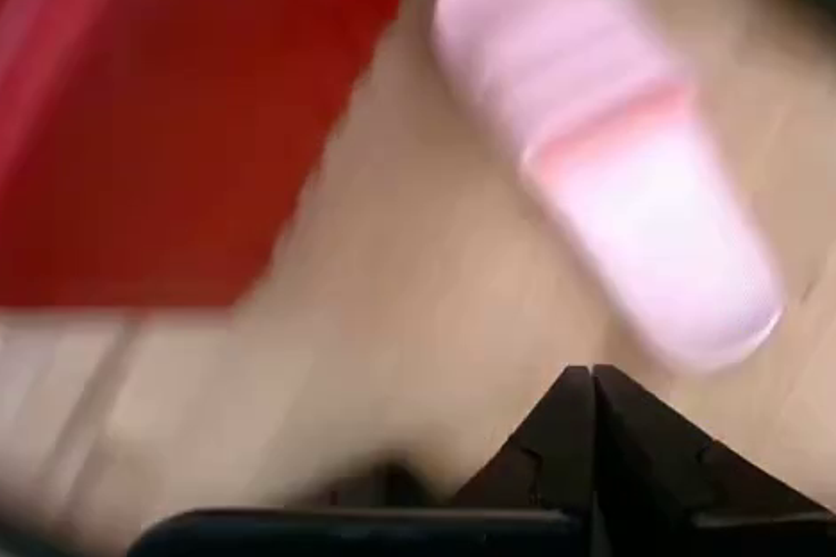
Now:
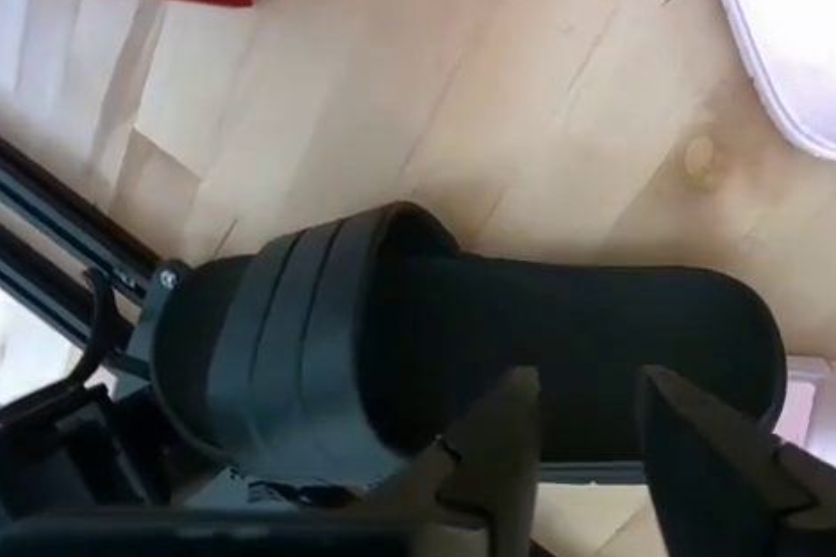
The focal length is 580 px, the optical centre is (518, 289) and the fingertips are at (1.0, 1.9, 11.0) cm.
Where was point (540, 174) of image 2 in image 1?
[489, 412]
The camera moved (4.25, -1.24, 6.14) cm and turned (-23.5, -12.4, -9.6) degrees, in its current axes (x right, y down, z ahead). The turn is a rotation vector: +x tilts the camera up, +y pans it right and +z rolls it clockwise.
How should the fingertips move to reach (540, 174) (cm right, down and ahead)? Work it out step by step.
Same point in image 1: (489, 412)
Lens distortion: small
Corrected for the turn = (489, 412) rotated by (23.5, 12.4, 9.6) degrees = (617, 175)
Parallax in x = 617 - 540 = 77 px
Pixels from centre = 617 - 518 = 99 px
Depth = (focal length · move right - pixels from centre · move ahead) / parallax = (580 · 4.25 - 99 · 6.14) / 77 = (2465 - 607.86) / 77 = 1857.14 / 77 = 24.1 cm
Right of the camera = (x - centre x) · depth / focal length = (540 - 518) · 24.1 / 580 = 0.9 cm
Down from the camera = (y - centre y) · depth / focal length = (174 - 289) · 24.1 / 580 = -4.8 cm
From the fingertips = (right, down, depth) - fingertips = (0.9, -4.8, 24.1) - (1.0, 1.9, 11.0) = (-0.1, -6.7, 13.1) cm
Would the fingertips close on that exact spot? no
